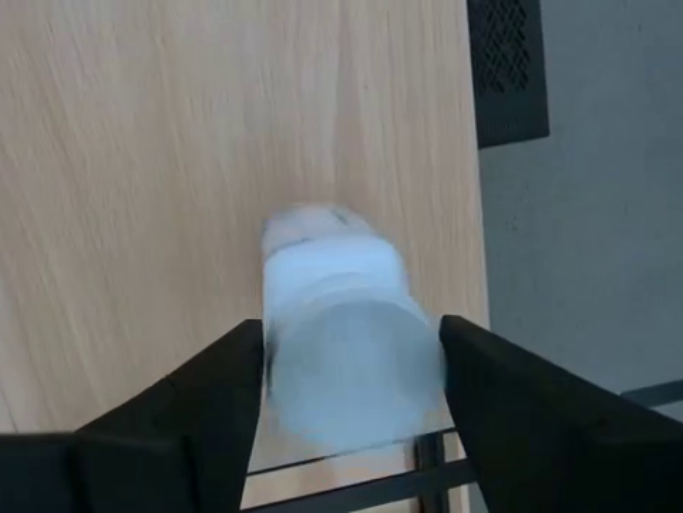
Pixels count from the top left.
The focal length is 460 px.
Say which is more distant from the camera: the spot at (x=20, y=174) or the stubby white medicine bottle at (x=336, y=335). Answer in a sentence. Of the spot at (x=20, y=174) and the stubby white medicine bottle at (x=336, y=335), the one farther from the camera is the spot at (x=20, y=174).
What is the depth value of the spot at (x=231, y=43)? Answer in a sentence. From the lens, the spot at (x=231, y=43) is about 17.1 cm away.
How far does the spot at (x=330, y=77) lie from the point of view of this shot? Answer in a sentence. The spot at (x=330, y=77) lies at roughly 18.1 cm from the camera.
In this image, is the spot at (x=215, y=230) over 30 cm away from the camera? No.
